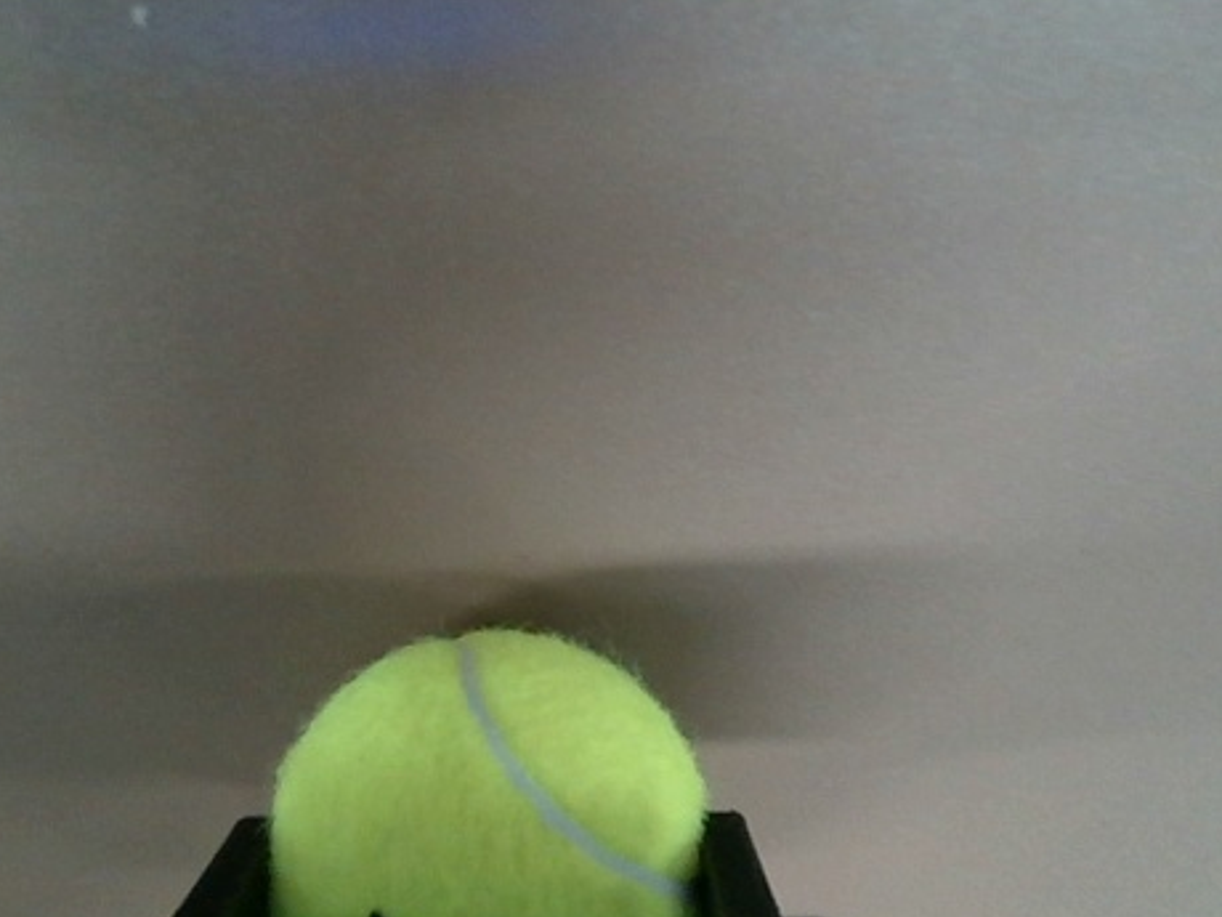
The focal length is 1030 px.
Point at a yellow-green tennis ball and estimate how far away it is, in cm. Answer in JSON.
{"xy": [490, 806], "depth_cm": 12.1}
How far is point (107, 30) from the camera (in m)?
0.122
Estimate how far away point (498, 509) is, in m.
0.155
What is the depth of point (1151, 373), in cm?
14.6
